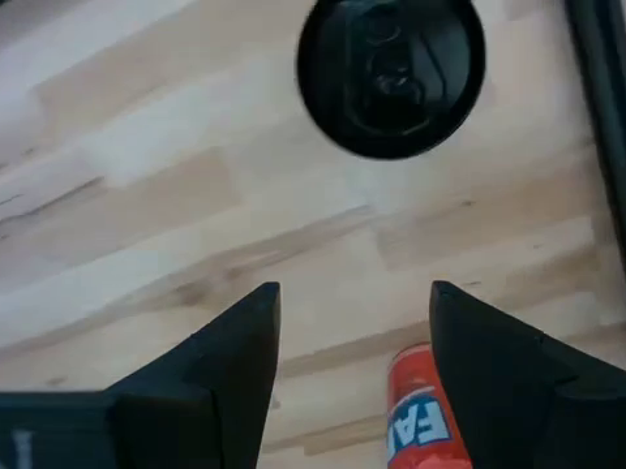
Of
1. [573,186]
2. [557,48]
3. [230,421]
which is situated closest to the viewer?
[230,421]

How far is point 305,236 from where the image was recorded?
1.028 feet

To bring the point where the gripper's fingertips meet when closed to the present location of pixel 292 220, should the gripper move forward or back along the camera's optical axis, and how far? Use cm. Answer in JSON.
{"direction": "forward", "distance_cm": 20.2}

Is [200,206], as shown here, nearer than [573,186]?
No

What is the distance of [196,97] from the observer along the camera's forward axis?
29.0 centimetres

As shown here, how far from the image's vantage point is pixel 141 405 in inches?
1.58

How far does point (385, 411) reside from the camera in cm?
35.5

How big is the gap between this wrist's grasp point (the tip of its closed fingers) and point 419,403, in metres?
0.186

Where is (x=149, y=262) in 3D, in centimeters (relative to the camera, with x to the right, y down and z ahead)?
(-13.1, 2.2, 33.9)

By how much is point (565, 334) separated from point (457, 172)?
151mm

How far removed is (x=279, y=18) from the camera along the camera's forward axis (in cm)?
26.7

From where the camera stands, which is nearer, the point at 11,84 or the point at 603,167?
the point at 603,167

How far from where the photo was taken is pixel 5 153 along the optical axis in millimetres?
323

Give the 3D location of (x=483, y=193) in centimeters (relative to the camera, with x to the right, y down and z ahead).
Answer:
(11.6, -2.8, 28.6)

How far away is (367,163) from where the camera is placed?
0.290 m

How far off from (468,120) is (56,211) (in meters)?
0.315

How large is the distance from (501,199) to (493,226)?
1.9 cm

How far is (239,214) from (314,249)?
0.203 feet

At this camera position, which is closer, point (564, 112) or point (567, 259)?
point (564, 112)

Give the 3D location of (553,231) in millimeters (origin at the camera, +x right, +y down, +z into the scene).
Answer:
(166, -2, 287)

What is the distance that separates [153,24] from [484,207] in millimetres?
254

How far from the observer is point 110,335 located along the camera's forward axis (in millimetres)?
369

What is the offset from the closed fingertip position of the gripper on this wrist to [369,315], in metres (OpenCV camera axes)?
(0.032, 0.045, 0.219)

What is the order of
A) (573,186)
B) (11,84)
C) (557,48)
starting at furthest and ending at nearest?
(11,84) → (573,186) → (557,48)

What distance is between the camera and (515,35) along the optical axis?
25.2cm

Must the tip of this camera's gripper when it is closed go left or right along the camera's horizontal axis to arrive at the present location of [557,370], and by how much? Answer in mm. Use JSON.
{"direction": "right", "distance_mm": 24}

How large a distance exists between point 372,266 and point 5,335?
0.340 m
